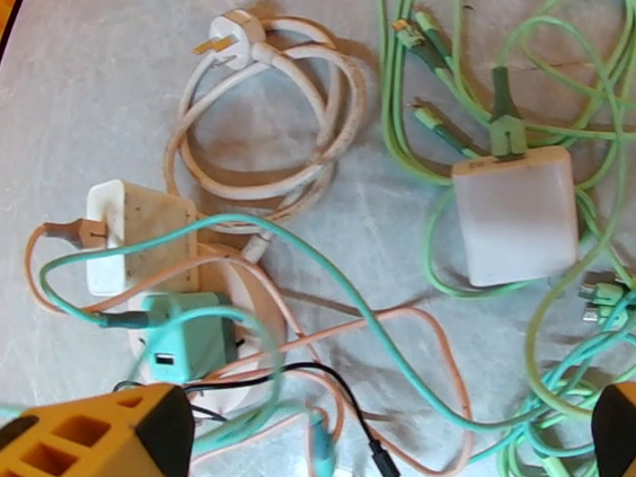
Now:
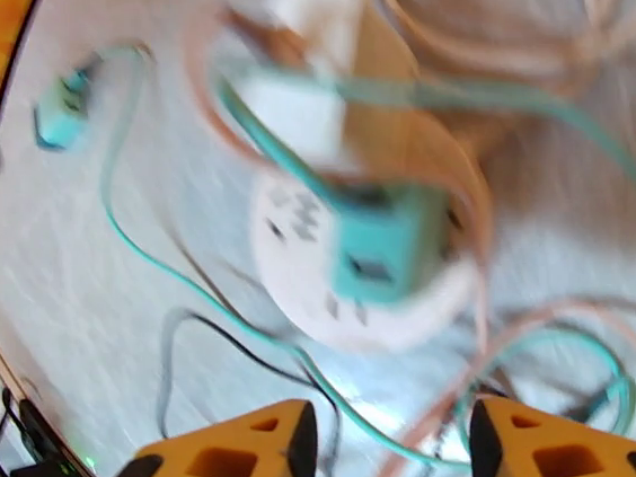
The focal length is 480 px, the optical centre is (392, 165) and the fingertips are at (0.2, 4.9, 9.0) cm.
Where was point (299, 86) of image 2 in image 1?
[102, 254]
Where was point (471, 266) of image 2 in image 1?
[258, 344]
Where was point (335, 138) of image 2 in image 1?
[125, 282]
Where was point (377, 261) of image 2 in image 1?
[166, 351]
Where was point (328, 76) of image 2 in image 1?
[114, 247]
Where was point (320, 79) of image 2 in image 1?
[111, 247]
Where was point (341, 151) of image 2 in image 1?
[126, 289]
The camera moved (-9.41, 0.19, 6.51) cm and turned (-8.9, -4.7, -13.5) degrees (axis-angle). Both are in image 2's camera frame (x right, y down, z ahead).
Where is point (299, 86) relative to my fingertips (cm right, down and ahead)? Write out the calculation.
In image 1: (102, 254)
Lens distortion: too large to triangulate
Depth: about 13.4 cm
Right of the camera = (x - centre x) * depth / focal length = (299 - 392) * 13.4 / 480 = -2.6 cm
Down from the camera = (y - centre y) * depth / focal length = (86 - 165) * 13.4 / 480 = -2.2 cm
From the fingertips = (right, down, depth) - fingertips = (-2.6, -2.2, 13.4) - (0.2, 4.9, 9.0) = (-2.8, -7.1, 4.4) cm
Between the fingers? no
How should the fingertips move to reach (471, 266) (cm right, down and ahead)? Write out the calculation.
In image 1: (258, 344)
Lens distortion: too large to triangulate
Depth: about 17.1 cm
Right of the camera = (x - centre x) * depth / focal length = (471 - 392) * 17.1 / 480 = 2.8 cm
Down from the camera = (y - centre y) * depth / focal length = (266 - 165) * 17.1 / 480 = 3.6 cm
From the fingertips = (right, down, depth) - fingertips = (2.8, 3.6, 17.1) - (0.2, 4.9, 9.0) = (2.6, -1.3, 8.1) cm
Between the fingers? no
